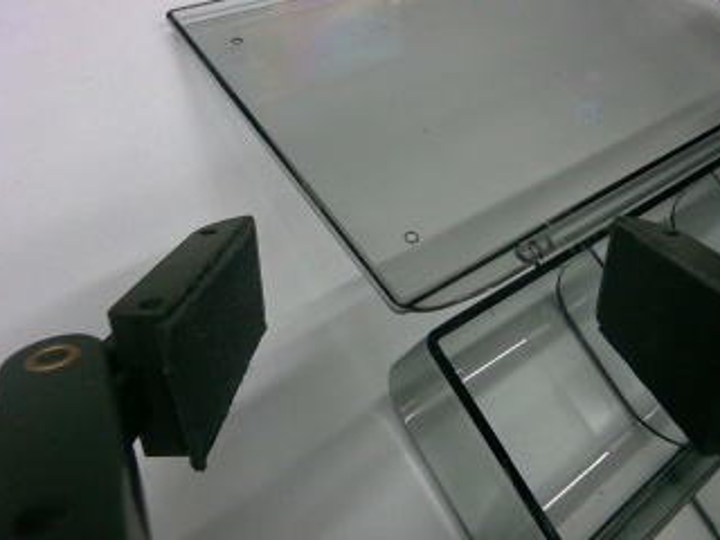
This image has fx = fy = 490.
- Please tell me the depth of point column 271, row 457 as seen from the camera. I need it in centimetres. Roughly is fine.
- I'd estimate 12 centimetres.
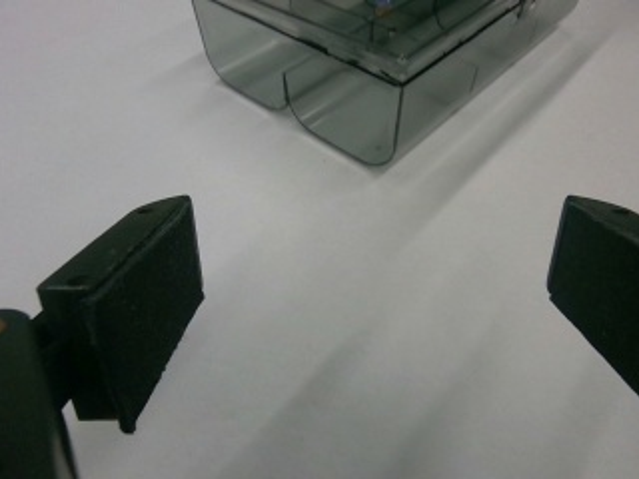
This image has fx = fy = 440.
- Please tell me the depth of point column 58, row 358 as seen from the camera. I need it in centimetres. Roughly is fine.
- I'd estimate 7 centimetres.
